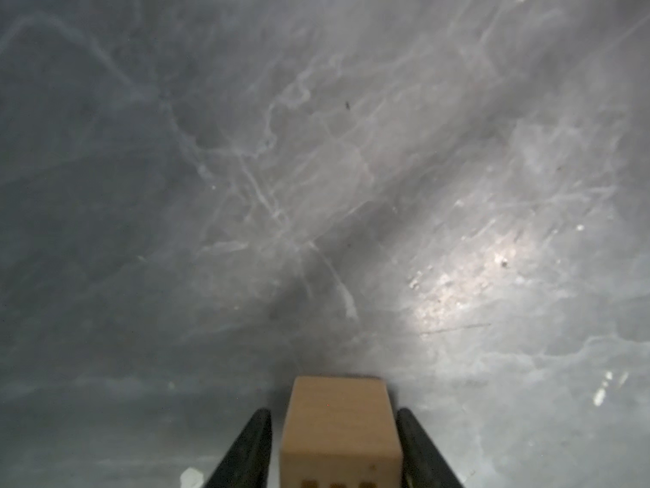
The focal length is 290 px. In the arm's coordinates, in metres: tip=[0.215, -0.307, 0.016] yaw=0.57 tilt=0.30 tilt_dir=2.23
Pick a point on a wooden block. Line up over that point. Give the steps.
Wooden block: pixel (340, 456)
Spot straight below the gripper: (337, 423)
Offset right in the picture ≈ 0.001 m
Offset up in the picture ≈ 0.010 m (measured parallel to the ground, though from here the point appears below the landing spot)
Picture right, in the arm's axes = (cos(yaw), sin(yaw)) = (cos(0.57), sin(0.57)) = (0.842, 0.540)
Picture up, in the arm's axes = (-sin(yaw), cos(yaw)) = (-0.540, 0.842)
Move = offset right · picture right + offset up · picture up = 0.001 · (0.842, 0.540) + 0.010 · (-0.540, 0.842) = (-0.005, 0.009) m
Goal = tip + move = (0.215, -0.307) + (-0.005, 0.009) = (0.210, -0.298) m
Distance to move = √((-0.005)² + 0.009²) = 0.010 m
Lined up before moving (within 0.02 m)? 0.010 < 0.02, so yes
